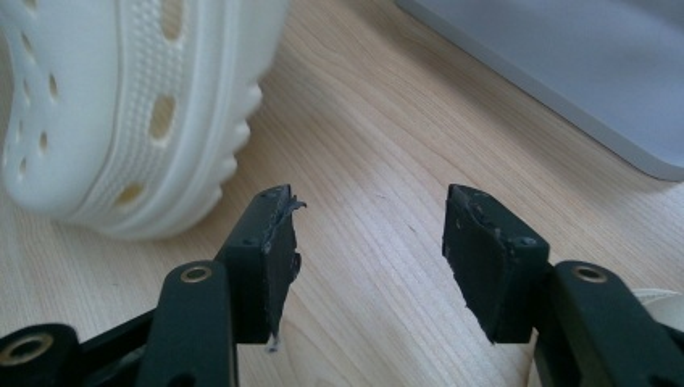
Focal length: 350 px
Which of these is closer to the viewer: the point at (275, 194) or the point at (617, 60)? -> The point at (275, 194).
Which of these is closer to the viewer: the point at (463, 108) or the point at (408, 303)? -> The point at (408, 303).
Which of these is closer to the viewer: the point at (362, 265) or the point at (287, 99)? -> The point at (362, 265).
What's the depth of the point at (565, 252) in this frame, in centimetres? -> 17.6 cm.
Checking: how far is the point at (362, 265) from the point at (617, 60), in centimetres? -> 21.1 cm.
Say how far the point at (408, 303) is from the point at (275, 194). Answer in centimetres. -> 10.5 cm.
